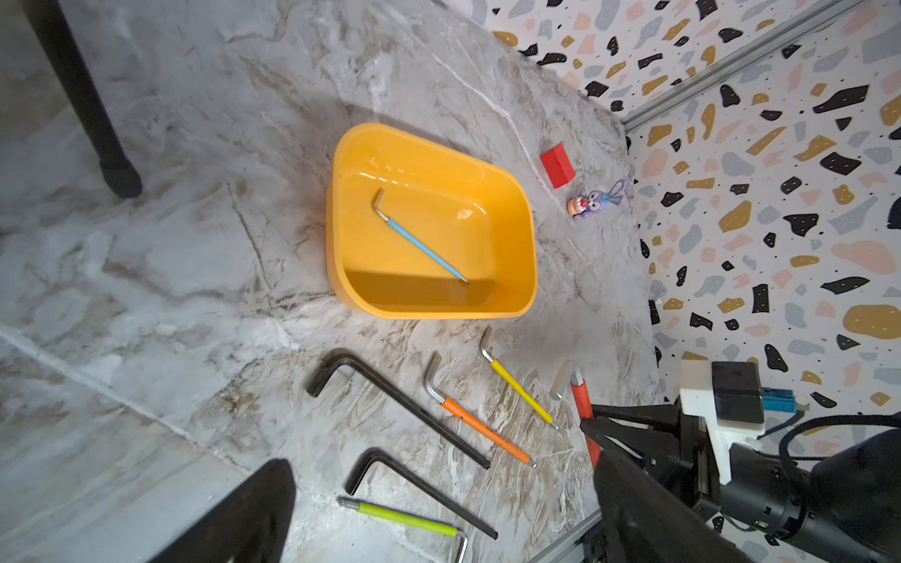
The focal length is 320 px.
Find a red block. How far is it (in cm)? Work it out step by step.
Pixel: (555, 159)
Edges: (551, 150), (566, 184)
Size in the image = √((566 - 551)² + (184 - 150)²) = 37 px
Physical size ≈ 5.7 cm
Distance = focal length · physical size / size in the image = 320 · 5.7 / 37 = 49.3 cm
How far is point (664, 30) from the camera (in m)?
0.55
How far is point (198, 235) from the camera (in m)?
0.24
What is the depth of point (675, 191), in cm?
71.2
